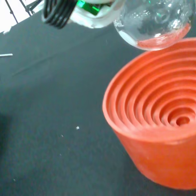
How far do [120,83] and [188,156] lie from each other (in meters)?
0.08

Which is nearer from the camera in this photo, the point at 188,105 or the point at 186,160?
the point at 186,160

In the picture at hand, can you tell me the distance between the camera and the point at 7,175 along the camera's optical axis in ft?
0.81

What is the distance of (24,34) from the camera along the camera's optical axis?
1.968 ft

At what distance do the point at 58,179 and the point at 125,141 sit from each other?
90 millimetres

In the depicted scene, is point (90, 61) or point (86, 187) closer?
point (86, 187)

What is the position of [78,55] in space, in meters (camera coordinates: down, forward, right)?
(-0.064, 0.377, -0.028)

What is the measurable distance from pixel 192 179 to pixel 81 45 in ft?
0.98

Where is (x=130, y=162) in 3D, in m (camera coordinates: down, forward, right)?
(0.050, 0.192, 0.025)

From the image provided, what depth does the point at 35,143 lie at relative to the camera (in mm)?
265

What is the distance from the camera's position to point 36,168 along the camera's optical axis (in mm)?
237

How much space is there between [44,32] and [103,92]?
317mm

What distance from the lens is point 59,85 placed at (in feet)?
1.10

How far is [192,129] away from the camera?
0.417 ft

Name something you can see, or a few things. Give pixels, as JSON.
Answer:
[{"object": "flask", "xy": [156, 22]}]

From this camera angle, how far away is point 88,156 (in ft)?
0.71

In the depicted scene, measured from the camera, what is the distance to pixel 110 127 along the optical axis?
23.1cm

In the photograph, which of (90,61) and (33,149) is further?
(90,61)
